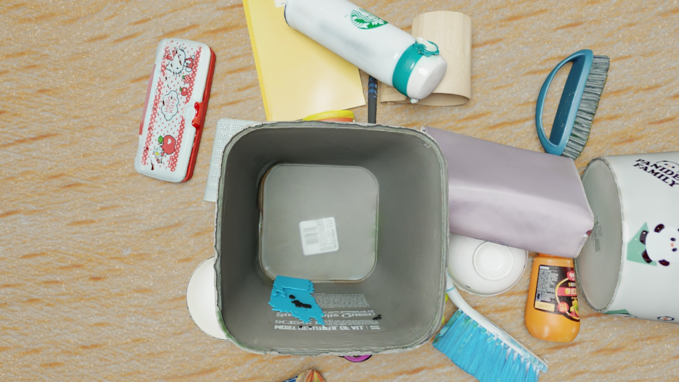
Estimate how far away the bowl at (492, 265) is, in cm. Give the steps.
Edges: (448, 256), (523, 273)
Real span across the line of sight ~ 10.2 cm
Apparent span = sqrt((523 - 448)**2 + (273 - 256)**2) = 77 px
Focal length ~ 490 px
Distance = focal length * real span / apparent span = 490 * 10.2 / 77 = 64.9 cm
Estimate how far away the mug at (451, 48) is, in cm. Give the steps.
Edges: (425, 12), (425, 105)
Real span across the line of sight ~ 12.4 cm
Apparent span = 105 - 12 = 93 px
Distance = focal length * real span / apparent span = 490 * 12.4 / 93 = 65.3 cm
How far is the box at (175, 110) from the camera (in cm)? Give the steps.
Edges: (188, 40), (160, 179)
Real span across the line of sight ~ 20.3 cm
Apparent span = sqrt((188 - 160)**2 + (179 - 40)**2) = 142 px
Distance = focal length * real span / apparent span = 490 * 20.3 / 142 = 70.0 cm
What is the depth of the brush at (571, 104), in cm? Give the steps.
Edges: (585, 49), (552, 154)
Real span across the line of sight ~ 14.3 cm
Apparent span = sqrt((585 - 552)**2 + (154 - 49)**2) = 110 px
Distance = focal length * real span / apparent span = 490 * 14.3 / 110 = 63.7 cm
